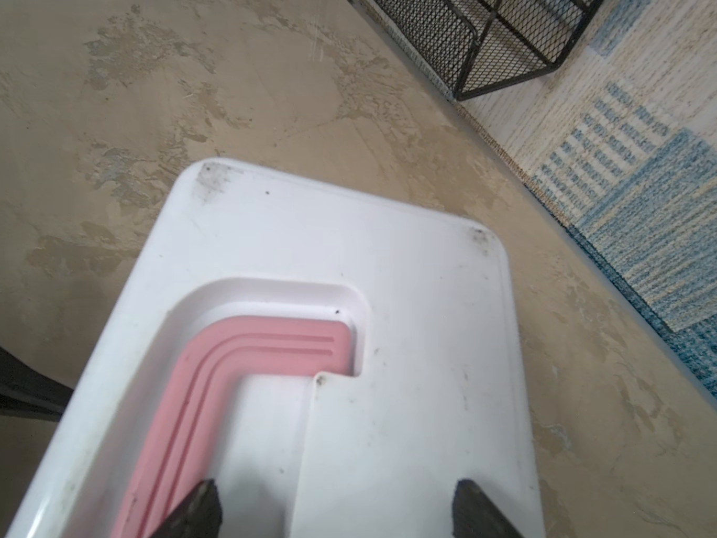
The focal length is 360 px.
Depth-wise, along the approach, the flat pink handle seen at <218, 376> lies in front of the fingers by 3.1 cm.
Relative to the jaws, the side-to-side position of the flat pink handle seen at <218, 376> is 3.6 cm to the left.
